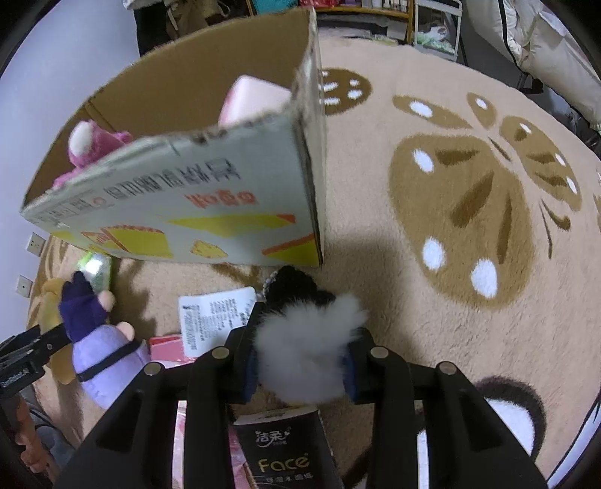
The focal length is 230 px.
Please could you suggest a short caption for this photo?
Robot gripper tidying up soft toys
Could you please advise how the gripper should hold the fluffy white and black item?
Gently, with a light squeeze
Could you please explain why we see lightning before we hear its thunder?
Light travels through air much faster than sound does.
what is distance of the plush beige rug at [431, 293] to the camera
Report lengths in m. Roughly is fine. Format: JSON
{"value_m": 0.13}
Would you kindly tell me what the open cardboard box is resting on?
The cardboard box is resting on a soft beige surface with brown patterns.
